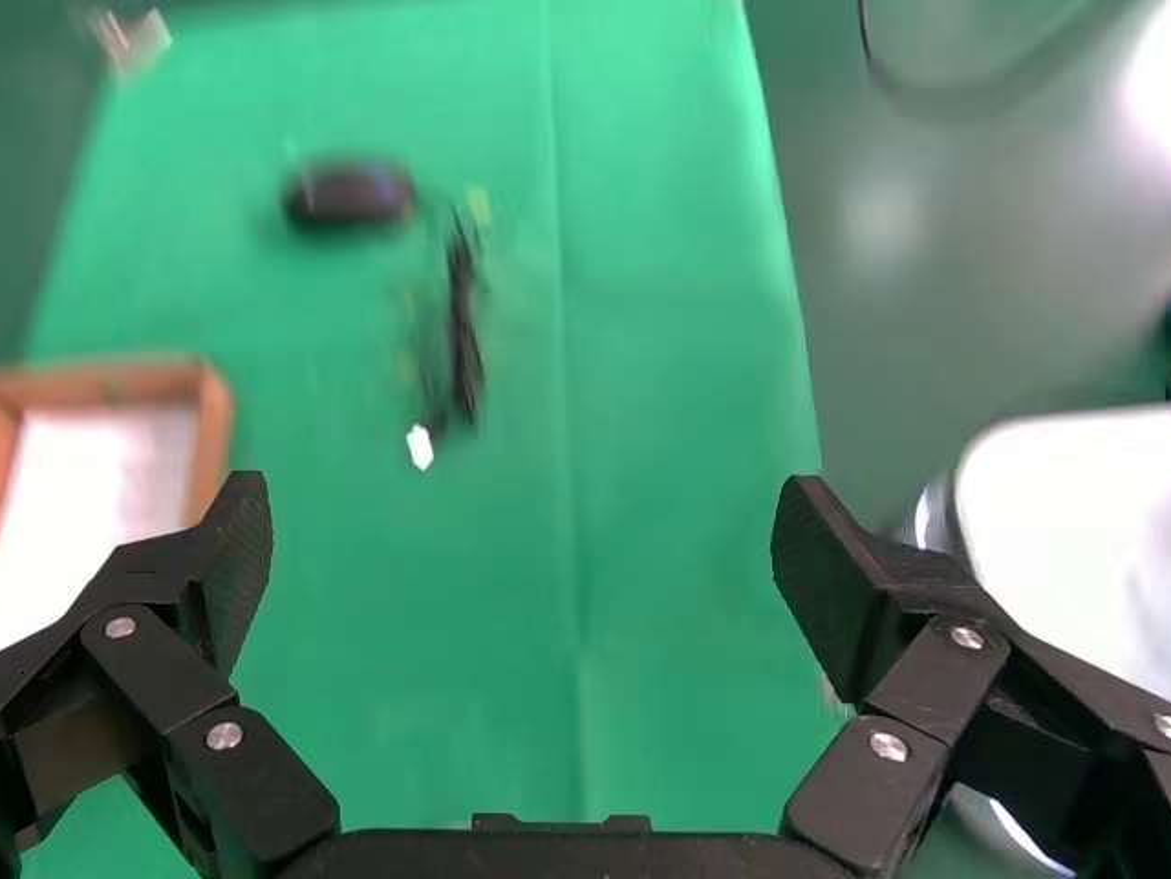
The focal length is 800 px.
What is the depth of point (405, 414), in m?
0.512
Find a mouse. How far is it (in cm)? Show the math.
Pixel: (344, 193)
Opposite edges: (284, 195), (414, 195)
Size in pixels = 414 - 284 = 130 px
Physical size ≈ 9.5 cm
Depth = focal length * physical size / size in pixels = 800 * 9.5 / 130 = 58.5 cm
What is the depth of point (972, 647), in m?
0.103
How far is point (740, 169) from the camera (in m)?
0.553
